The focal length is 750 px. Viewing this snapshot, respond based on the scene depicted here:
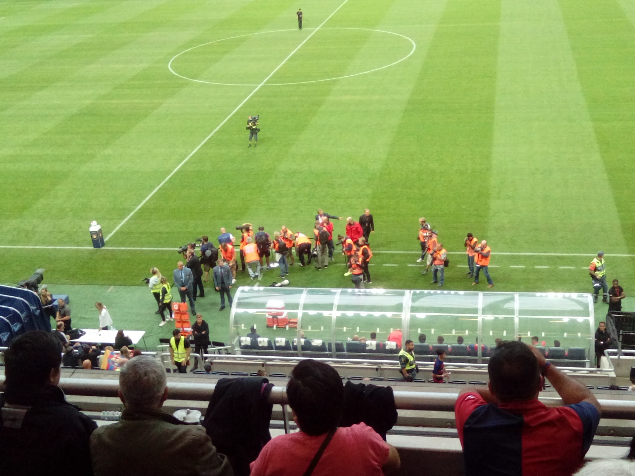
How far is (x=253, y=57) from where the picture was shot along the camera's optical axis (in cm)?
4206

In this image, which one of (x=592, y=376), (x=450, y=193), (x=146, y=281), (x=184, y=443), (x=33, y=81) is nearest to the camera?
(x=184, y=443)

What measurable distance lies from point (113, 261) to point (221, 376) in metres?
19.5

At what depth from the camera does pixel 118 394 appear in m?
4.19

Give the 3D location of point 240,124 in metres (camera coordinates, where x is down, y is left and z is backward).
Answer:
(-4.93, 3.33, -32.92)

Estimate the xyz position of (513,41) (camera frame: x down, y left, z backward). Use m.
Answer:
(-10.71, -10.69, -40.59)

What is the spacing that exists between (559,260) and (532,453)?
60.5 feet

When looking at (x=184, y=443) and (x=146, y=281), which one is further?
(x=146, y=281)

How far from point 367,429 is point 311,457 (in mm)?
318

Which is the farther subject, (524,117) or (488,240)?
(524,117)

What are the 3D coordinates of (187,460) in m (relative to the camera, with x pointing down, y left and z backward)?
(1.13, 0.66, -3.87)

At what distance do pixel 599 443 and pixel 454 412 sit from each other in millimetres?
949

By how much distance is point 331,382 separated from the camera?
3743 millimetres

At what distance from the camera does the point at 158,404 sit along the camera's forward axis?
3971 millimetres

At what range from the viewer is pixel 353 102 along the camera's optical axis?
112 feet

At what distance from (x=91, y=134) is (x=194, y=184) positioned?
805cm

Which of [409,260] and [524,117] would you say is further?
[524,117]

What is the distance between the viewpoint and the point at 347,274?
21.4 m

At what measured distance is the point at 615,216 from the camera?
76.1ft

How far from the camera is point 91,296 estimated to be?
21520 mm

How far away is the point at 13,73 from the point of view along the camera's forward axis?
42775mm

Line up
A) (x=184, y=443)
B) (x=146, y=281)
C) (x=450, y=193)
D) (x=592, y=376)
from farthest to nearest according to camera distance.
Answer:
(x=450, y=193) → (x=146, y=281) → (x=592, y=376) → (x=184, y=443)

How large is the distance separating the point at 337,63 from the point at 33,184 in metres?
17.6
